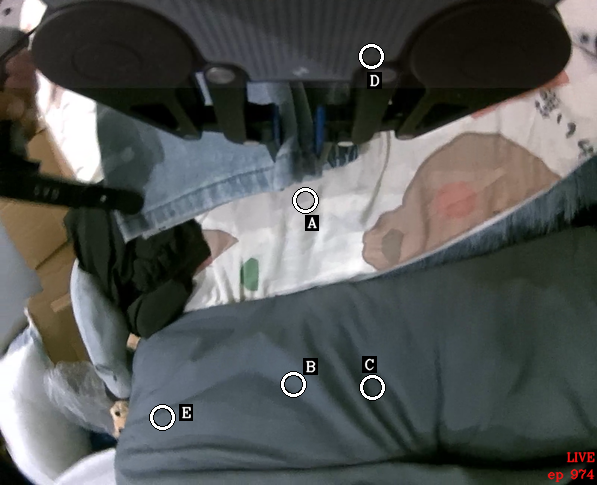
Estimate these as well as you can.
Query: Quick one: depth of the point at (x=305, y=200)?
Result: 260 millimeters
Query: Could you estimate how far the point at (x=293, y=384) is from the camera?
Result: 220 millimeters
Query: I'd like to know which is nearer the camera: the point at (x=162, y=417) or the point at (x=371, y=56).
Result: The point at (x=371, y=56)
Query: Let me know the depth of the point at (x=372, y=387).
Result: 185 millimeters
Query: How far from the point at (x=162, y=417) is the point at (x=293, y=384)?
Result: 183 millimeters
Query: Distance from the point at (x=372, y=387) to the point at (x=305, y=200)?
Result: 175 millimeters
